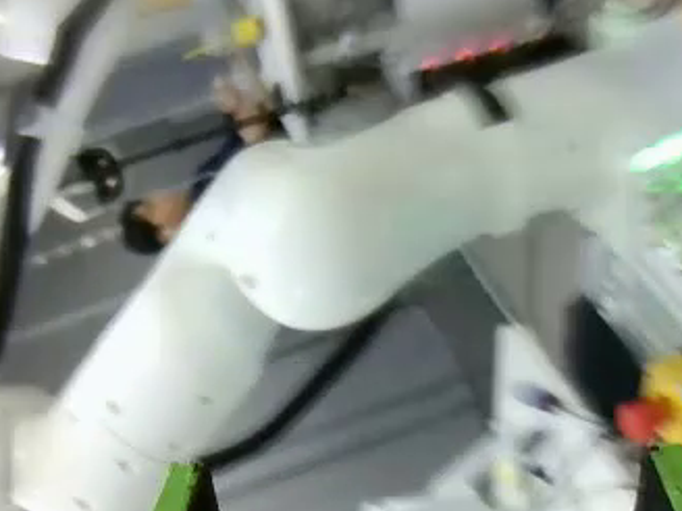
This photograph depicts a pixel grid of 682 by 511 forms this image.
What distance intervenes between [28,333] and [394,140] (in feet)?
12.236

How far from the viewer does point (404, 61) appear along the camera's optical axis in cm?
224.0

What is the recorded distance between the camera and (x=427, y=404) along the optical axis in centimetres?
367.4

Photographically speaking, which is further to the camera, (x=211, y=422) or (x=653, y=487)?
(x=211, y=422)

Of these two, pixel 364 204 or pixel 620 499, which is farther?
pixel 620 499

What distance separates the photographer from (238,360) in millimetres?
511

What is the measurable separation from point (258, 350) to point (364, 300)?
83 millimetres

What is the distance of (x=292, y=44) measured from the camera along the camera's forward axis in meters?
2.065

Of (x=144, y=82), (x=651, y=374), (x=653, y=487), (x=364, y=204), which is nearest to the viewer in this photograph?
(x=653, y=487)

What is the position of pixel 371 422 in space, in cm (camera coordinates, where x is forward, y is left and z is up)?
(365.2, -14.4, -81.9)

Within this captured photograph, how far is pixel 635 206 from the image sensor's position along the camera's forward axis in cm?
57.4

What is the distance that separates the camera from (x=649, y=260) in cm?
71.2

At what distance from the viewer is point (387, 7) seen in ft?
7.220

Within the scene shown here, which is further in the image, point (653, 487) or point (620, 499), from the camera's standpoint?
point (620, 499)

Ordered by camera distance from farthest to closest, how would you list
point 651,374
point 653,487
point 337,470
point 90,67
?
point 337,470, point 651,374, point 90,67, point 653,487

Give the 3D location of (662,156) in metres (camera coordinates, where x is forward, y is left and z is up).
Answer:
(0.540, -0.244, 0.077)

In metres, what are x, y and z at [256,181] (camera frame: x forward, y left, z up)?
(0.492, 0.055, 0.048)

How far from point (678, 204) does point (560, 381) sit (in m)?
0.288

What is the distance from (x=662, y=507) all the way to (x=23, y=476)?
20.08 inches

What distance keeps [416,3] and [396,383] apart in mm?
2141

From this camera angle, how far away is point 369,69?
2.281 m

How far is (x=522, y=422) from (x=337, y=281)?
1.643 ft

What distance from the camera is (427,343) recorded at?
12.528 ft
